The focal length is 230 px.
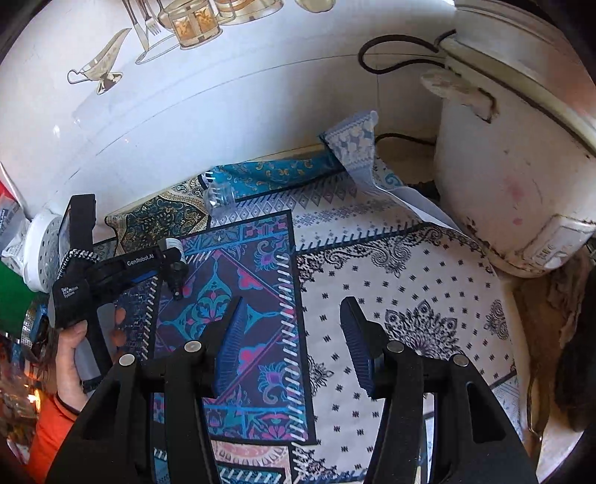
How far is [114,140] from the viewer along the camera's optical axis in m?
0.250

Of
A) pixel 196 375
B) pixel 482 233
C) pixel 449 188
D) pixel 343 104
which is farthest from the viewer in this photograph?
pixel 343 104

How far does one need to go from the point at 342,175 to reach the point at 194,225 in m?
0.238

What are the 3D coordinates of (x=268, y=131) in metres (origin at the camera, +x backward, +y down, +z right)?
(-0.285, -0.157, -0.031)

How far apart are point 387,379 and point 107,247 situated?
538 millimetres

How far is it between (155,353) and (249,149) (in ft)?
1.017

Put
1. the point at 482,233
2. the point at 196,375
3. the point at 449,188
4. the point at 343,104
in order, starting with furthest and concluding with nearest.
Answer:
the point at 343,104
the point at 449,188
the point at 482,233
the point at 196,375

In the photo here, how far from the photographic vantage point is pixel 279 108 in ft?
0.848

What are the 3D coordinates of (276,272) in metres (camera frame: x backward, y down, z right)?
(-0.265, 0.030, -0.017)

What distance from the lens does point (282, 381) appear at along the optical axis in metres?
0.196

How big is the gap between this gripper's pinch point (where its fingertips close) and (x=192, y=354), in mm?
69

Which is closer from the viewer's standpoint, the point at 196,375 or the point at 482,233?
the point at 196,375

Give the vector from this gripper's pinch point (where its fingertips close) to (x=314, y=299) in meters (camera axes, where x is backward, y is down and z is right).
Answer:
(-0.108, 0.019, 0.023)

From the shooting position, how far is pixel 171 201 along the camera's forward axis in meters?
0.341

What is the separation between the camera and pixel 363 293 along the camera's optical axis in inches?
8.93

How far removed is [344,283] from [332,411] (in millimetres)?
133

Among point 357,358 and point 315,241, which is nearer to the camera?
point 357,358

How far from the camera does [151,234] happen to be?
0.361 meters

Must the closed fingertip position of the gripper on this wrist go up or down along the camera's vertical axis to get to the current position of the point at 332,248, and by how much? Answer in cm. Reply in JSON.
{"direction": "up", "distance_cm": 3.4}

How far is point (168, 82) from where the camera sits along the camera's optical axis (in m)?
0.204

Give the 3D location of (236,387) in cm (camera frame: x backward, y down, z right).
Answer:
(-20.1, 14.6, -5.7)

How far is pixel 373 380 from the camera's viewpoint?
0.066 meters

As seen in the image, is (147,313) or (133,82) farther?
(147,313)

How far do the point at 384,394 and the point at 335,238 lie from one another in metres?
0.217

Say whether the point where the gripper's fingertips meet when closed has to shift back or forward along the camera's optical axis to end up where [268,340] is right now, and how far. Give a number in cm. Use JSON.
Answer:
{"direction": "forward", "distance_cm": 9.3}

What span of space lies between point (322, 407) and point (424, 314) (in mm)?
136

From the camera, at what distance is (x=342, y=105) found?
256 mm
